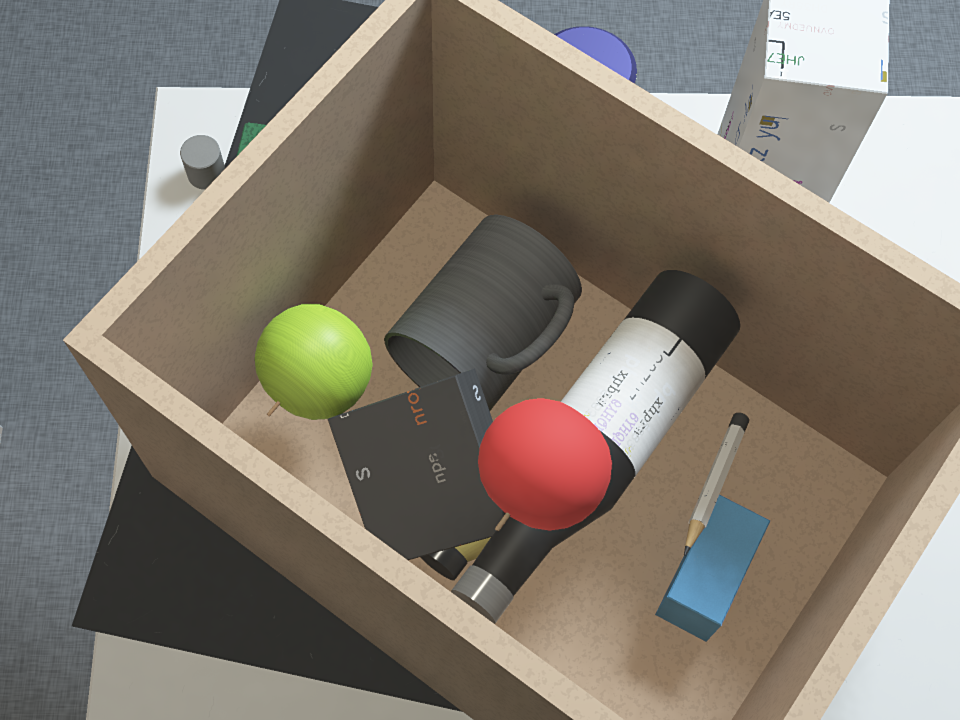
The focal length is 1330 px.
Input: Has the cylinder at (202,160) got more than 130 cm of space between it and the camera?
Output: no
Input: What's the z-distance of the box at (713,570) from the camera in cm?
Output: 79.5 cm
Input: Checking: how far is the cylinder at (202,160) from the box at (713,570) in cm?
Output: 44.4 cm
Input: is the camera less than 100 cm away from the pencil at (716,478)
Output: yes
